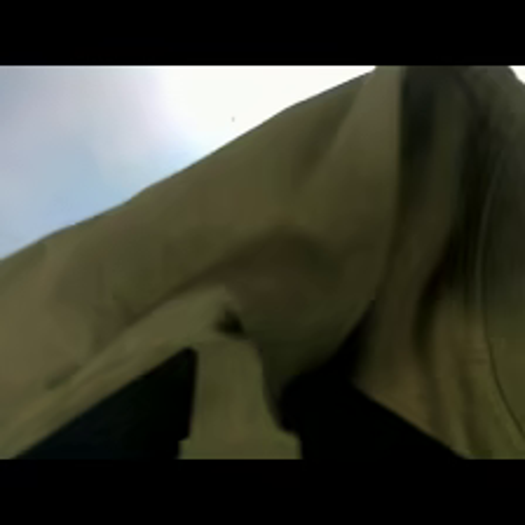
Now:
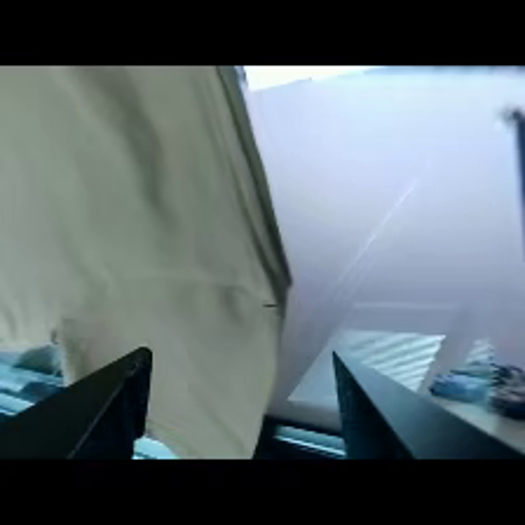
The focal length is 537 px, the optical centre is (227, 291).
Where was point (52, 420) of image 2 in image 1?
on the gripper
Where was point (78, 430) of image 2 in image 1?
on the gripper
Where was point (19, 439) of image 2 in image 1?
on the gripper
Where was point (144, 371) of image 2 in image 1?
on the gripper
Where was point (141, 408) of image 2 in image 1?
on the gripper
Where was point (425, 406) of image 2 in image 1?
on the gripper
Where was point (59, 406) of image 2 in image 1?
on the gripper
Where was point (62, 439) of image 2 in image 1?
on the gripper
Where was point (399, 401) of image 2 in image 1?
on the gripper
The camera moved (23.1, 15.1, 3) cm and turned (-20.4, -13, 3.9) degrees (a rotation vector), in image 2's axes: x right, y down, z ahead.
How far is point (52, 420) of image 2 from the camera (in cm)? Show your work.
Match in image 1: it moves with the camera, so can't triangulate
Depth by eye ~ 14.1 cm
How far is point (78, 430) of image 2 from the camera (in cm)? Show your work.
Match in image 1: it moves with the camera, so can't triangulate
Depth by eye ~ 13.8 cm
